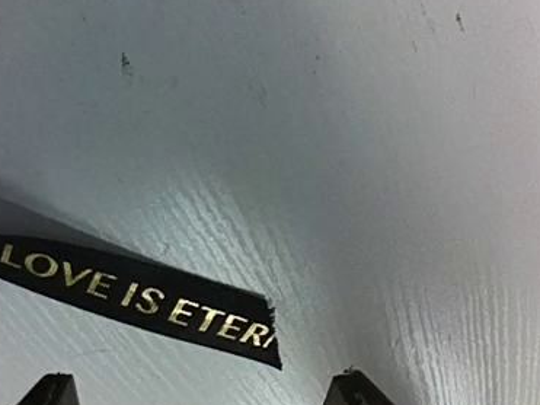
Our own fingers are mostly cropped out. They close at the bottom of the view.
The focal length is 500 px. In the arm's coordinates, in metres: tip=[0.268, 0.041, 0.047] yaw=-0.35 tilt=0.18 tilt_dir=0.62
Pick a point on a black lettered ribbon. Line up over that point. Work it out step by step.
Black lettered ribbon: at (147, 295)
Going straight down, the gripper lands at: (189, 263)
Gap right in the picture ≈ -0.013 m
Gap up in the picture ≈ -0.010 m
Picture right, in the arm's axes = (cos(yaw), sin(yaw)) = (cos(-0.35), sin(-0.35)) = (0.939, -0.343)
Picture up, in the arm's axes = (-sin(yaw), cos(yaw)) = (0.343, 0.939)
Move = gap right × picture right + gap up × picture up = -0.013 × (0.939, -0.343) + (-0.010) × (0.343, 0.939) = (-0.016, -0.005) m
Target = tip + move = (0.268, 0.041) + (-0.016, -0.005) = (0.252, 0.036) m
Distance to move = √((-0.016)² + (-0.005)²) = 0.017 m
Lined up to begin with (within 0.02 m)? 0.017 < 0.02, so yes
